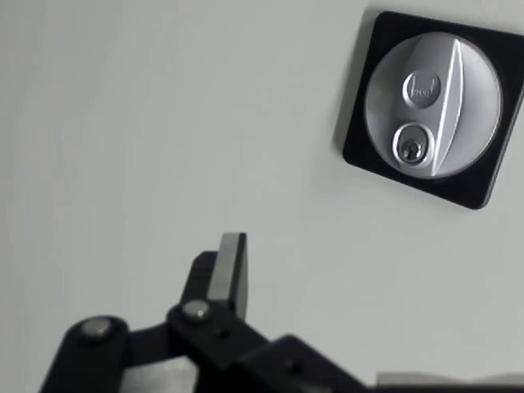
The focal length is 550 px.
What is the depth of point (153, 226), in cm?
43.5
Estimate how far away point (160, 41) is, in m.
0.420
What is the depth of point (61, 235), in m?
0.510
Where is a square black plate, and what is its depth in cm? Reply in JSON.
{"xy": [512, 49], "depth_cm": 27.4}
